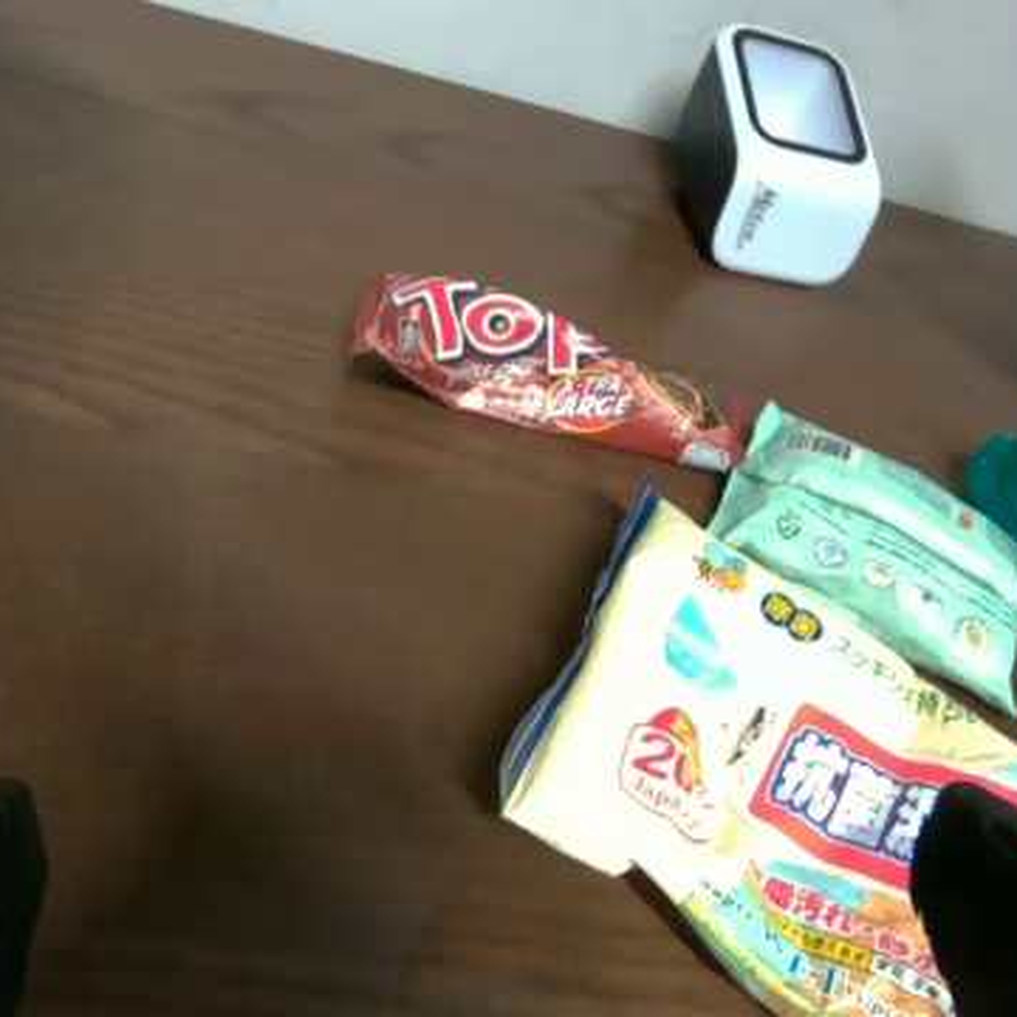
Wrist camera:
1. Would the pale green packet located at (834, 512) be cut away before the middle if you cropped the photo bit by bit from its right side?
yes
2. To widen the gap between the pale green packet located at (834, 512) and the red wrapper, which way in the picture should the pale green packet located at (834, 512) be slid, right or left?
right
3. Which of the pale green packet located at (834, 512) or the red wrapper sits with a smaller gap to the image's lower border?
the pale green packet
